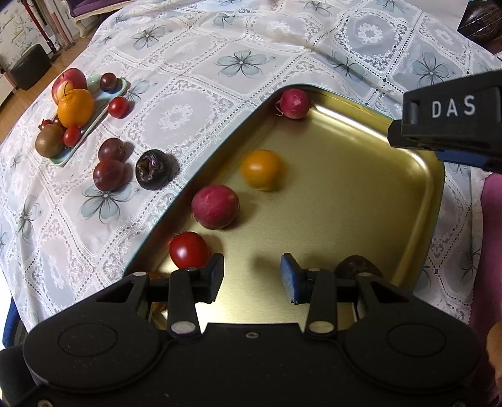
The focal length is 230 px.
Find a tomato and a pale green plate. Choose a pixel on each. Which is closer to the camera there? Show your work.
Tomato: at (188, 249), depth: about 18.5 cm
Pale green plate: at (94, 122), depth: about 29.6 cm
Comparison: 18.5 < 29.6
Closer to the camera: tomato
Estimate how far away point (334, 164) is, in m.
0.239
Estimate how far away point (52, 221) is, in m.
0.233
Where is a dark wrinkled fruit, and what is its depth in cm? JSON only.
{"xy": [155, 169], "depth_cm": 22.6}
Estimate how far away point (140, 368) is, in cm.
4.0
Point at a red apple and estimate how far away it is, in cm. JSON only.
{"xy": [215, 210], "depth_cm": 19.6}
